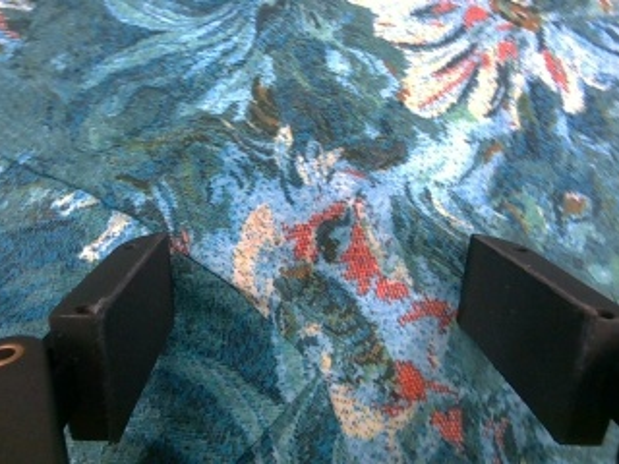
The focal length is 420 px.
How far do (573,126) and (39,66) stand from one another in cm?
20.6

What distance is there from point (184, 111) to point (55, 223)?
0.058 meters

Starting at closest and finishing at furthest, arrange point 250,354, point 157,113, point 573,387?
point 573,387 < point 250,354 < point 157,113

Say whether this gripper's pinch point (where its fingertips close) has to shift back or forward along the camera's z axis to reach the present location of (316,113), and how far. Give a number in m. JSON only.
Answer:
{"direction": "forward", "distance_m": 0.035}

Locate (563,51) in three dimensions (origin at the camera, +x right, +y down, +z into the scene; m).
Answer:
(0.102, -0.073, 0.176)

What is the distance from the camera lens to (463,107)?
159 mm

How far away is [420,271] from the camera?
12.8 centimetres

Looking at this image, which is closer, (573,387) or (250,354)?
(573,387)

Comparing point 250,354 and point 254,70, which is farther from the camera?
point 254,70

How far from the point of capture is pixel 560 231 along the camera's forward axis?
0.470 ft

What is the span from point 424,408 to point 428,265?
0.042 m

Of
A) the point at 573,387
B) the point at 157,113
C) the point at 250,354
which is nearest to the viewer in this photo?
the point at 573,387

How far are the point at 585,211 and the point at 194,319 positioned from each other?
0.446 ft

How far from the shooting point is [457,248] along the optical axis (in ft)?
0.410

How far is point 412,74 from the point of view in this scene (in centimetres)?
16.5

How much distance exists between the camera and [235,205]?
0.406ft

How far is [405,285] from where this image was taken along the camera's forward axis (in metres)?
0.131

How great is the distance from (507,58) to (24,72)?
190 millimetres

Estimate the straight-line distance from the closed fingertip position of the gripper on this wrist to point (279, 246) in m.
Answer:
0.012

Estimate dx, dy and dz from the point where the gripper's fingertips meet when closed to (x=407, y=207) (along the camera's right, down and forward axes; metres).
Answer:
(0.027, -0.014, 0.015)

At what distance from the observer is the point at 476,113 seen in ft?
0.518

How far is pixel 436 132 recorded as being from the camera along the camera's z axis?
0.149 meters

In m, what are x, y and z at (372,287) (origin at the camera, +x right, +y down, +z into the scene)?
(0.018, 0.016, 0.127)

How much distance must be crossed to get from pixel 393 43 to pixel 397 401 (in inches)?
5.28

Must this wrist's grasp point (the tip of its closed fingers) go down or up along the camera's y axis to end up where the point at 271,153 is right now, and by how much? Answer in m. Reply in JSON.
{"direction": "up", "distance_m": 0.032}

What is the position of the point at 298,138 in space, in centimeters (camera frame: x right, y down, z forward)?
(-0.4, -3.1, 14.0)

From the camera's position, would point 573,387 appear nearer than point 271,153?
Yes
